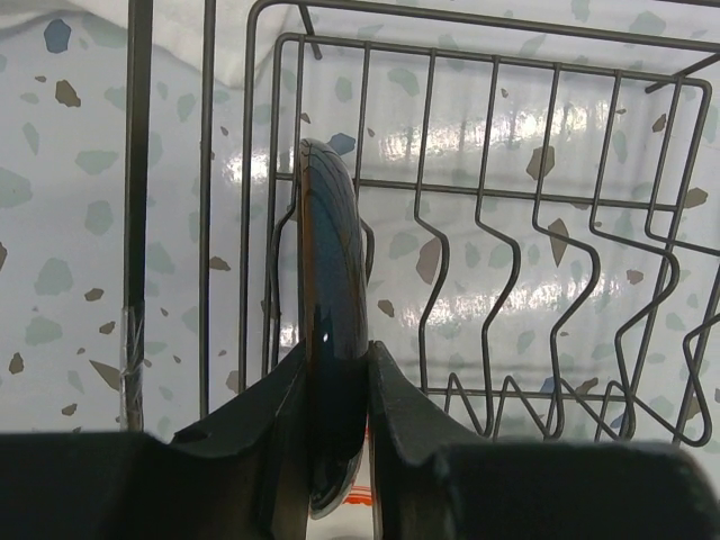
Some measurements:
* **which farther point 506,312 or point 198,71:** point 506,312
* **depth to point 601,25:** 221 millimeters
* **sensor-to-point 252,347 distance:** 253 millimeters
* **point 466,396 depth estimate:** 264 millimeters
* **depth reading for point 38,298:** 240 millimeters
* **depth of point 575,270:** 251 millimeters
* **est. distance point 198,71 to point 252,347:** 149 millimeters
